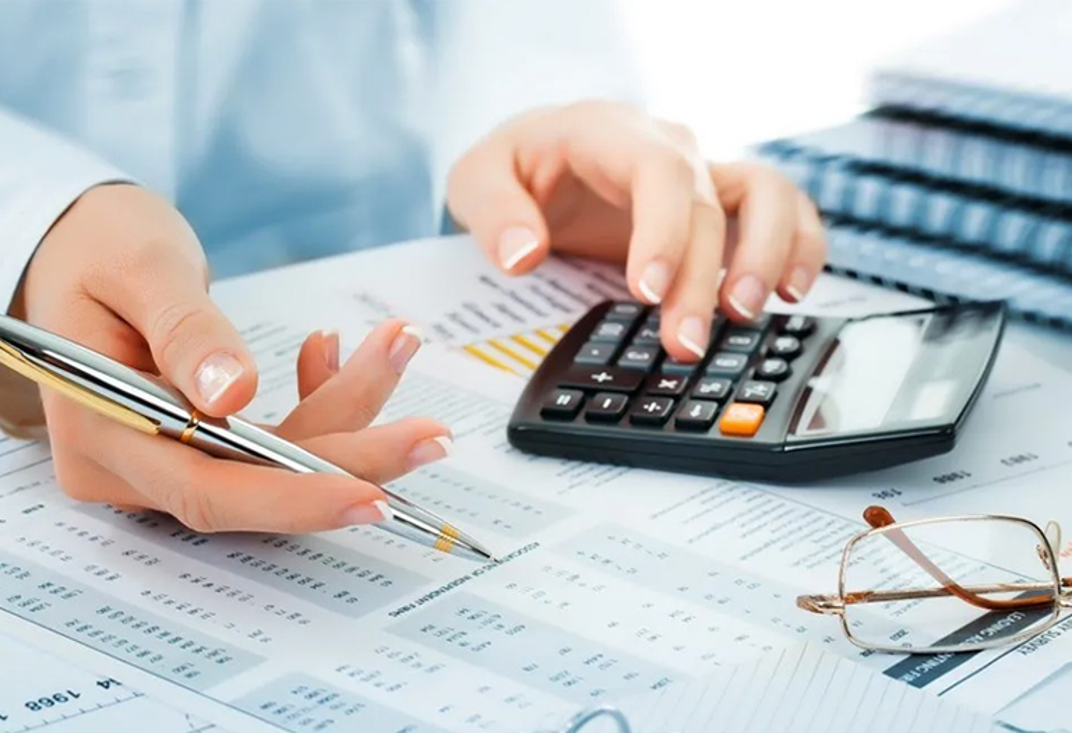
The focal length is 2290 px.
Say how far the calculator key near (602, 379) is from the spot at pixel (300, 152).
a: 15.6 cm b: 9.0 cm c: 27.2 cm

c

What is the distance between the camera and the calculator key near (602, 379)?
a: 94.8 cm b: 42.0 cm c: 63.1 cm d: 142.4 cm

c

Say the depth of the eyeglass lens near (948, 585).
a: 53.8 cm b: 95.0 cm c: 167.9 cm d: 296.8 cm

a

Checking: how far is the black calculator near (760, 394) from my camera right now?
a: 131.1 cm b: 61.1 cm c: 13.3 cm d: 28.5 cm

b

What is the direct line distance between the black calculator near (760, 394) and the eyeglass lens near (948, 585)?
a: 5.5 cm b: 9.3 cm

b

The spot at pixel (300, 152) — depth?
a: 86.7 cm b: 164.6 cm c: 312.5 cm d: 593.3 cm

a

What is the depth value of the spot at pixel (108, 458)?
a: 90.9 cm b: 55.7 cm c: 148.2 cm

b

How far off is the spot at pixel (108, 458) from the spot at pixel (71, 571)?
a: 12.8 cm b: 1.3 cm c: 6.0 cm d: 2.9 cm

d

